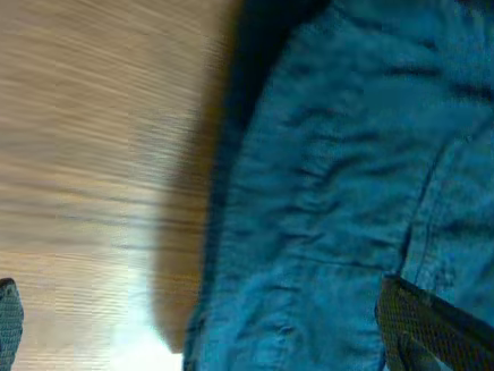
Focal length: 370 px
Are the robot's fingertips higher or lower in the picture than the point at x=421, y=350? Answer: higher
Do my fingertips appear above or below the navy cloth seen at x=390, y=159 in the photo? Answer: below
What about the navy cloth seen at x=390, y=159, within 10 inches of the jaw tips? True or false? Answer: true
